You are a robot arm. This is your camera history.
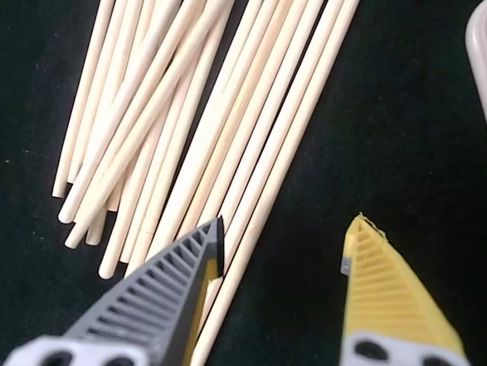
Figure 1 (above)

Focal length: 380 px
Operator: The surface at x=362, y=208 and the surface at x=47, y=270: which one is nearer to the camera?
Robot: the surface at x=362, y=208
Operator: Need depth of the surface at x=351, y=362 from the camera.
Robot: ~7.8 cm
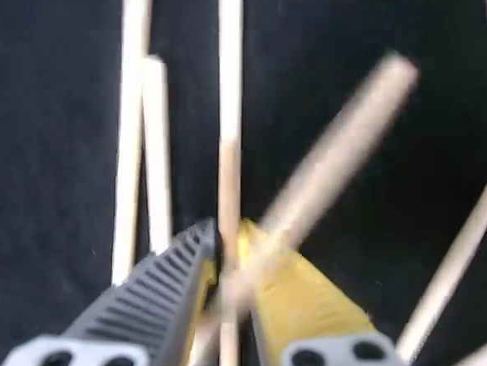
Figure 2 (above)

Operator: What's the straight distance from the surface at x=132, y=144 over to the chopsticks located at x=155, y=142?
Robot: ~0.6 cm
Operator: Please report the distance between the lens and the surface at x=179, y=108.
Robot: ~9.6 cm
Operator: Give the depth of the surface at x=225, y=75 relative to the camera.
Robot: ~9.3 cm
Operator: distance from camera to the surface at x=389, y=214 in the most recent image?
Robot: ~10.7 cm
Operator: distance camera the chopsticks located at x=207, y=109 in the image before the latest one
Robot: ~15.8 cm
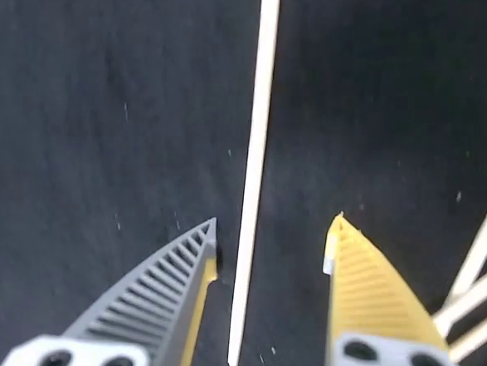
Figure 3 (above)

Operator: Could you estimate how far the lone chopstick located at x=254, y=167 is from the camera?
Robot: ~14.9 cm
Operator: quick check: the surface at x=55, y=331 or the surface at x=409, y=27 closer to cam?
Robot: the surface at x=409, y=27
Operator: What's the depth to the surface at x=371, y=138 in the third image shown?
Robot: ~14.3 cm
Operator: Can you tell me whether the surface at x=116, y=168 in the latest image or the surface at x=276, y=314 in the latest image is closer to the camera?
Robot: the surface at x=116, y=168 in the latest image
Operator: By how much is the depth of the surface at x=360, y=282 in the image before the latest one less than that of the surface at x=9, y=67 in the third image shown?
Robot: 2.3 cm
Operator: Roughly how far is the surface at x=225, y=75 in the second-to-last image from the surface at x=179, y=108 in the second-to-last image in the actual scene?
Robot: ~1.5 cm
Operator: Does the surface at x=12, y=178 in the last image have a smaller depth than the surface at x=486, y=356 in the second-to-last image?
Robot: nope
